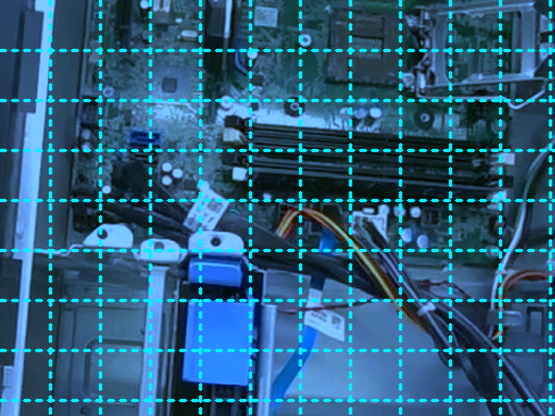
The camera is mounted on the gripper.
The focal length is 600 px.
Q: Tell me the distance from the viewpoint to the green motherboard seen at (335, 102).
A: ~0.351 m
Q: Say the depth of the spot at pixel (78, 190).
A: ~0.310 m
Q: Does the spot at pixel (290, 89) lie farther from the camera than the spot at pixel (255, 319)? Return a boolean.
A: true
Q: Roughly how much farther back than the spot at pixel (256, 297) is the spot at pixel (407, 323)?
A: ~0.162 m
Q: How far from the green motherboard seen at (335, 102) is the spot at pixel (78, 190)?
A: ~0.153 m
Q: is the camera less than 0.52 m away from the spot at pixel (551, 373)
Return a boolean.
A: true
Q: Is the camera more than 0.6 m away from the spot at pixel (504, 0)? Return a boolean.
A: false
